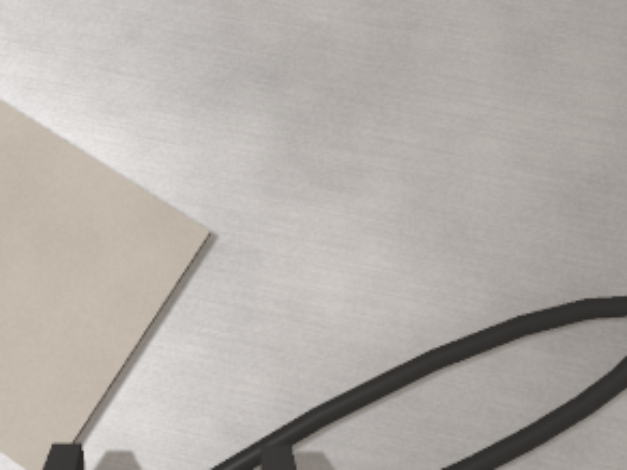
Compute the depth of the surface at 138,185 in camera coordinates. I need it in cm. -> 16.8
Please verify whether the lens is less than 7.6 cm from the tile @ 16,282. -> no
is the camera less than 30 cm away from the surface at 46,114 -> yes
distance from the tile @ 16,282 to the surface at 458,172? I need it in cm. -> 10.0
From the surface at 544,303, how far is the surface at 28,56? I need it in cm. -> 12.8
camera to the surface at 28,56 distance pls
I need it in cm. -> 17.2
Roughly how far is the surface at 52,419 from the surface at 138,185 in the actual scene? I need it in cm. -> 5.3
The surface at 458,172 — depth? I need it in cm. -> 17.3
